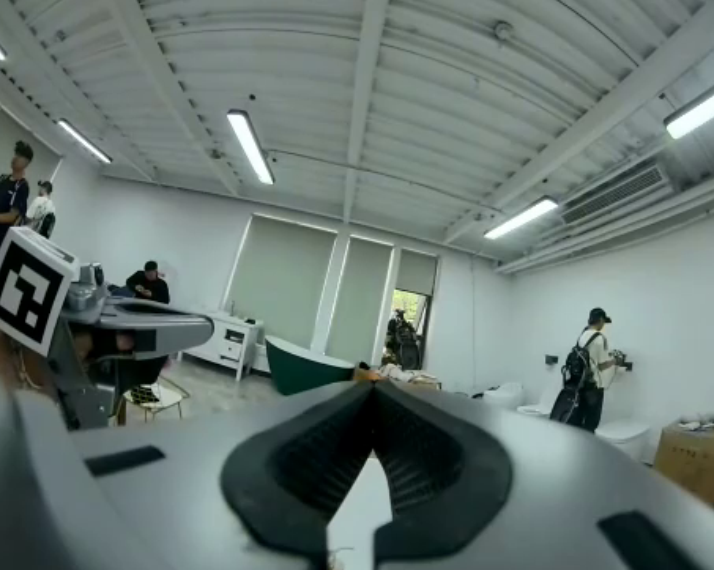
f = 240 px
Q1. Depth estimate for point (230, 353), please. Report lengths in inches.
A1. 119.9 in.

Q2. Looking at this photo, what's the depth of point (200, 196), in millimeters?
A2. 3808 mm.

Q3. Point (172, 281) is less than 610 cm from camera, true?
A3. Yes.

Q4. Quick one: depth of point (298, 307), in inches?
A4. 148.0 in.

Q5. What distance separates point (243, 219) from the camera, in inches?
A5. 150.2 in.

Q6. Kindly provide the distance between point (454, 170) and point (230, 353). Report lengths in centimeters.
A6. 357.8 cm.

